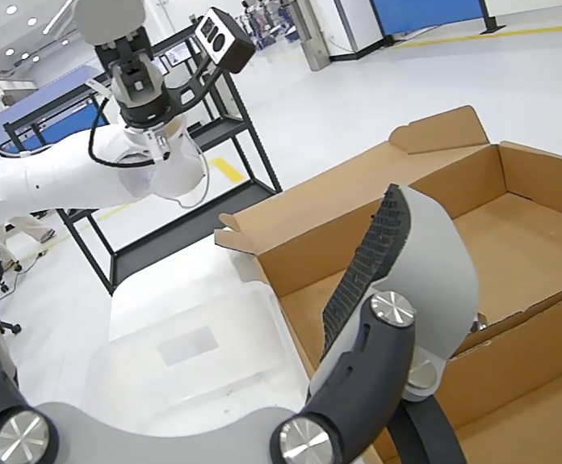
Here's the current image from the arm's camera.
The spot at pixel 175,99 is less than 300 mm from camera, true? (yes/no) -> no
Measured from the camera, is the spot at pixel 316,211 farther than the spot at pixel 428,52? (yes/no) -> no
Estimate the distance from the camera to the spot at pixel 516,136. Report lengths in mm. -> 2035 mm
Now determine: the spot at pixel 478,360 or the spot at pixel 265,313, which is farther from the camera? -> the spot at pixel 265,313
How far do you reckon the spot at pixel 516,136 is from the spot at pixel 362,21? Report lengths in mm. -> 2764 mm
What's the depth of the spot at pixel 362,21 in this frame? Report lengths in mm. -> 4168 mm
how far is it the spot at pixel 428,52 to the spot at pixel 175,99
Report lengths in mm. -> 3915 mm
